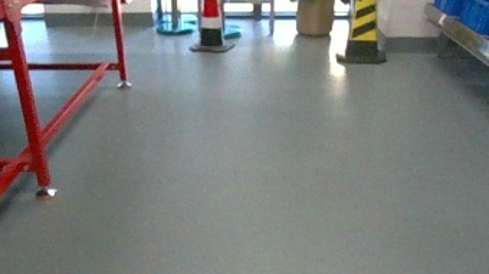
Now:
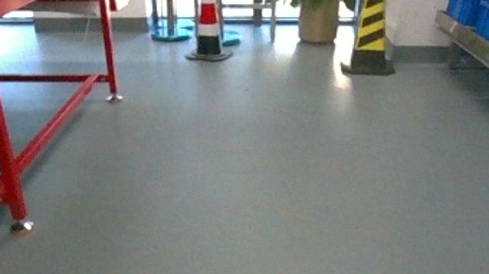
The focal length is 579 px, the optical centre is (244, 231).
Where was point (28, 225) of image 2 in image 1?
[51, 192]
